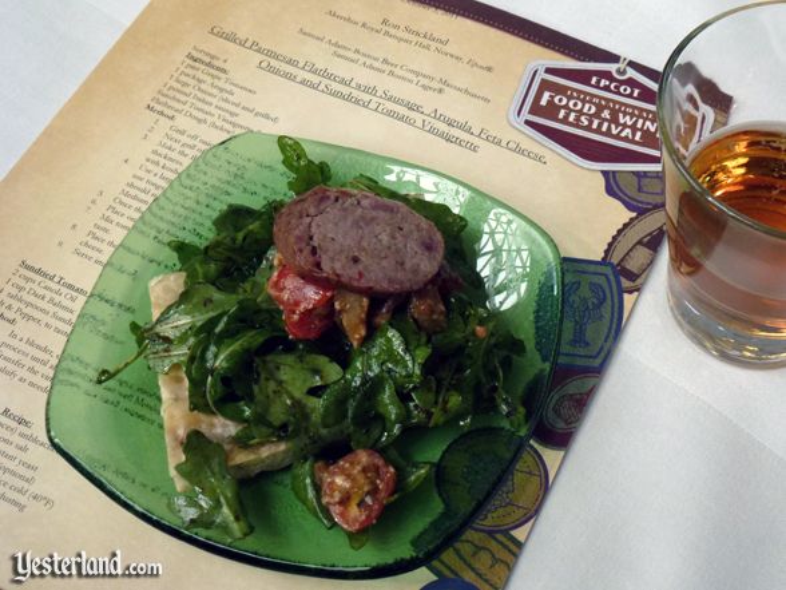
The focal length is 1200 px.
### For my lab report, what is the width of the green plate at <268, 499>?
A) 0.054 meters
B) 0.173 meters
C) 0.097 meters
B) 0.173 meters

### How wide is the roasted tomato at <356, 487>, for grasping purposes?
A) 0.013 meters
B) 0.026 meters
B) 0.026 meters

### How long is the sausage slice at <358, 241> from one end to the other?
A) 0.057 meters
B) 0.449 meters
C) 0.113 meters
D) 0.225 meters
A) 0.057 meters

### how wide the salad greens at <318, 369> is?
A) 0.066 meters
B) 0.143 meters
B) 0.143 meters

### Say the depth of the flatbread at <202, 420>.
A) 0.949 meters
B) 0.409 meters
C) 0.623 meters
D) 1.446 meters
B) 0.409 meters

